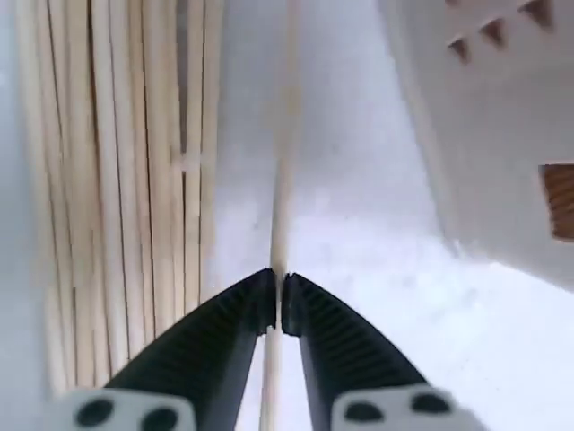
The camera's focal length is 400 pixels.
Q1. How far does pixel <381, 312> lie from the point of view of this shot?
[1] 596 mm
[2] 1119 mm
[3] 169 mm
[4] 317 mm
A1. [3]

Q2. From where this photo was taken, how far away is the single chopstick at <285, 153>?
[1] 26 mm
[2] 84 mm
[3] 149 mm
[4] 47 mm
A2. [3]

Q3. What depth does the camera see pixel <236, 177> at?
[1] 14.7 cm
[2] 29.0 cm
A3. [1]

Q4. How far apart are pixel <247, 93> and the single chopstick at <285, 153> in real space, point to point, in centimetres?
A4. 2.5 cm

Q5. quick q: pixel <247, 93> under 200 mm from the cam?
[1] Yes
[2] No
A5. [1]

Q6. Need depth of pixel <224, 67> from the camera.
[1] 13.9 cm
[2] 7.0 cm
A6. [1]

